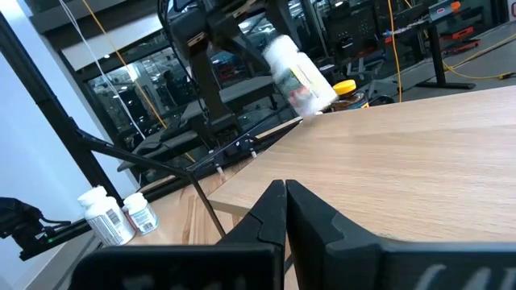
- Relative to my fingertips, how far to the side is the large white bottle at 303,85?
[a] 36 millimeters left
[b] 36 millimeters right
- [b] 36 millimeters right
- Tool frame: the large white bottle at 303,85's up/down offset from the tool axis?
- 13 millimeters up
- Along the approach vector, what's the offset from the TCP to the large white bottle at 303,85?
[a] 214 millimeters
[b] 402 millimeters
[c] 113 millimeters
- [a] 214 millimeters
